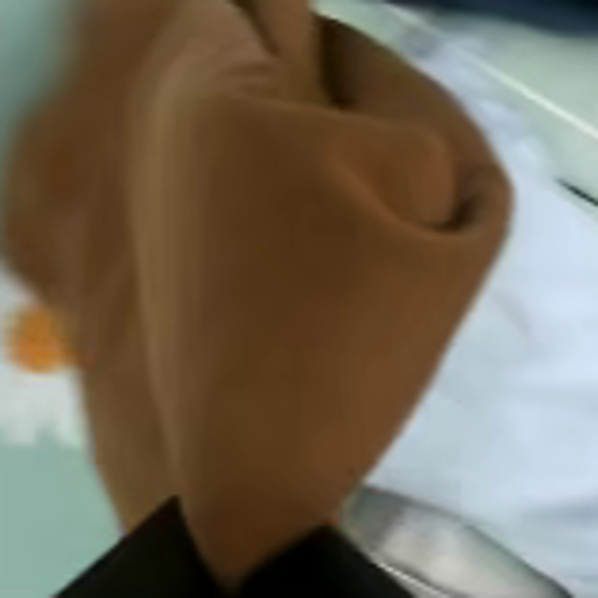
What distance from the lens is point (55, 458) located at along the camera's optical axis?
0.463 m

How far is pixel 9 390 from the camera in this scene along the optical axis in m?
0.454

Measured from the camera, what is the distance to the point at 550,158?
42.9 cm

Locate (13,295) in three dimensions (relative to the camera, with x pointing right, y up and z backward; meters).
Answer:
(-0.148, 0.002, -0.442)

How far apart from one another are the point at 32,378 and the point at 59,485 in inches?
2.46

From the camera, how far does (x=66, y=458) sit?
1.518 ft

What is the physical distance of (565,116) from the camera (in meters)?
0.425

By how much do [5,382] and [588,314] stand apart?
0.956 feet

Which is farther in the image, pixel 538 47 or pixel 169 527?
pixel 538 47

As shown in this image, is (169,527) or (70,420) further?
(70,420)

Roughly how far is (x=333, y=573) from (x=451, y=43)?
32.8cm

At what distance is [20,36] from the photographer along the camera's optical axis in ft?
1.364

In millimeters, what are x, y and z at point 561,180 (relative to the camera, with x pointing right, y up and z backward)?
(124, 56, -430)

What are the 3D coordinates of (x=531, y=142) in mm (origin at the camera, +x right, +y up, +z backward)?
(108, 73, -424)

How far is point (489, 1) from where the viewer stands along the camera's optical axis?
411 mm

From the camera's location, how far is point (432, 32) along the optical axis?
415 millimetres

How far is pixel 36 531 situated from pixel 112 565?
0.365 metres

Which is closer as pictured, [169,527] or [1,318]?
[169,527]

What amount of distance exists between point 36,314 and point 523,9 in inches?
10.92

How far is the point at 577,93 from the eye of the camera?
0.423 metres

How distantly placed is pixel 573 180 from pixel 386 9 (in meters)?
0.120
